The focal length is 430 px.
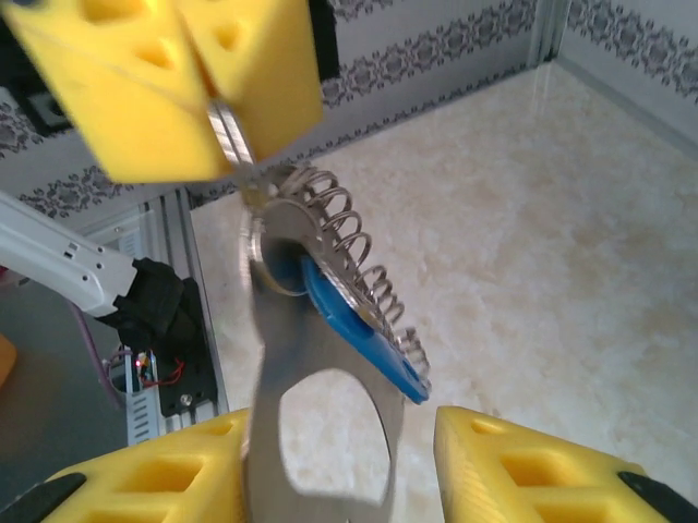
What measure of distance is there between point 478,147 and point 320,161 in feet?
0.864

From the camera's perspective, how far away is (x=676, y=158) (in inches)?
23.58

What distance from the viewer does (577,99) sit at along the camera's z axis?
0.708 meters

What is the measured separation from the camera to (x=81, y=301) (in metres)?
0.430

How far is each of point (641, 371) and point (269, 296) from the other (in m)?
0.503

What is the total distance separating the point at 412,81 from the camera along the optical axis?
2.585 feet

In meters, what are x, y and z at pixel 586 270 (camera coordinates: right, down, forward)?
(0.294, 0.006, 0.529)

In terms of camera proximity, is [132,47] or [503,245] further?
[503,245]

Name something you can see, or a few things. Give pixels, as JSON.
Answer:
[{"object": "keyring", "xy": [271, 361]}]

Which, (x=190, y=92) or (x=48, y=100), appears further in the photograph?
(x=48, y=100)

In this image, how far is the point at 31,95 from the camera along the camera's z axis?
0.128 meters

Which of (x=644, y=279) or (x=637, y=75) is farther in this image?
(x=637, y=75)

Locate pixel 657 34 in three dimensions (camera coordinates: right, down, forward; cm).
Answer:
(44.8, -33.8, 61.9)

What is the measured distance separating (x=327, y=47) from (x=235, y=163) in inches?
3.54

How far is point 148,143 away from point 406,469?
442mm

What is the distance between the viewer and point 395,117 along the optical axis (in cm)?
83.3

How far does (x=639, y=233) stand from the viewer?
544 millimetres

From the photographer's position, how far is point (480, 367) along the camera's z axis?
487 mm
